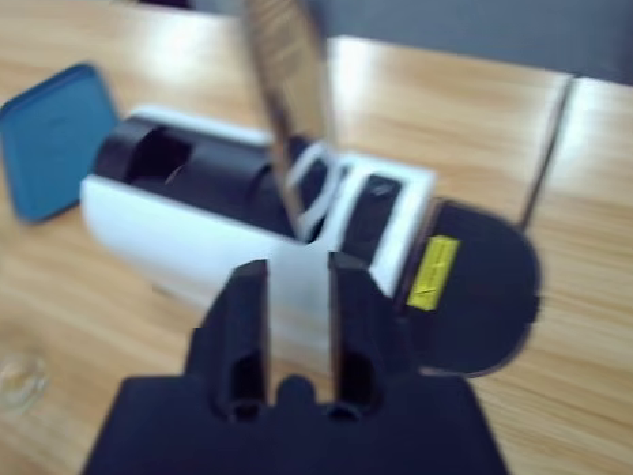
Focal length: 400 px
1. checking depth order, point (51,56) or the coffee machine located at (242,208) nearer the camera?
The coffee machine located at (242,208).
